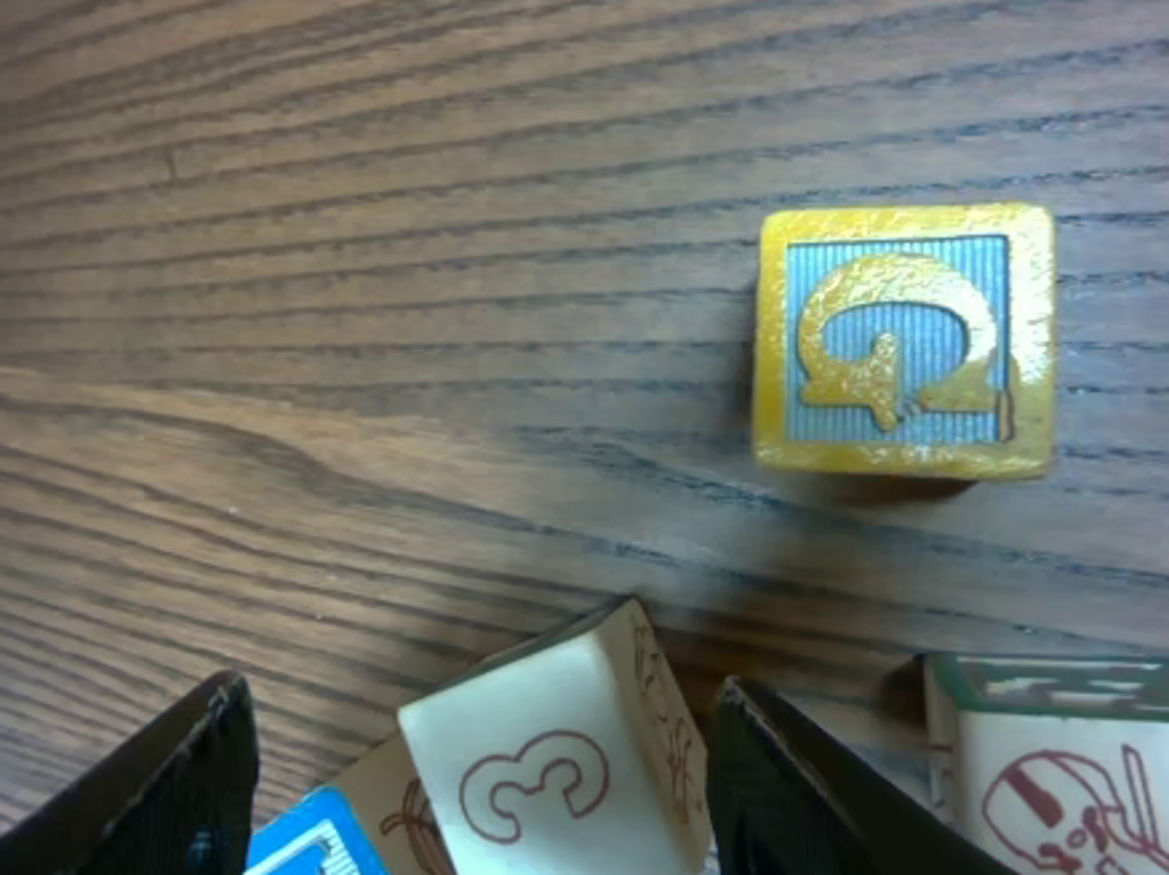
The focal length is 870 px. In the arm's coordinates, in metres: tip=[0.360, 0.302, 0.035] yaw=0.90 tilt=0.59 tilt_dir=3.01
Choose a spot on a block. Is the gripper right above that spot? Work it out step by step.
Block: pixel (903, 345)
Where the gripper would land: (508, 695)
Offset right in the picture ≈ 0.045 m
Offset up in the picture ≈ 0.042 m
Picture right, in the arm's axes = (cos(yaw), sin(yaw)) = (cos(0.90), sin(0.90)) = (0.622, 0.783)
Picture up, in the arm's axes = (-sin(yaw), cos(yaw)) = (-0.783, 0.622)
Move = offset right × picture right + offset up × picture up = 0.045 × (0.622, 0.783) + 0.042 × (-0.783, 0.622) = (-0.005, 0.061) m
New position = tip + move = (0.360, 0.302) + (-0.005, 0.061) = (0.355, 0.363) m
Length of the move = √((-0.005)² + 0.061²) = 0.061 m
Lined up (within 0.02 m)? 0.061 ≥ 0.02, so no
